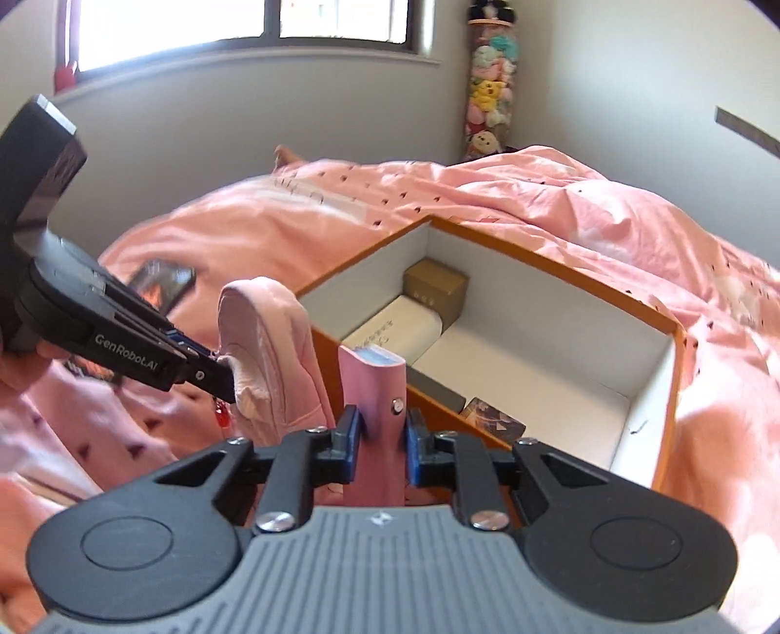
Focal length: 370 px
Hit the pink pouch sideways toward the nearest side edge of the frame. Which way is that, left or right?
left

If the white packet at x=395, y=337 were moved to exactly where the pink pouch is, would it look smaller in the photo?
no

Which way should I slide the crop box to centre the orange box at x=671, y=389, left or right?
right

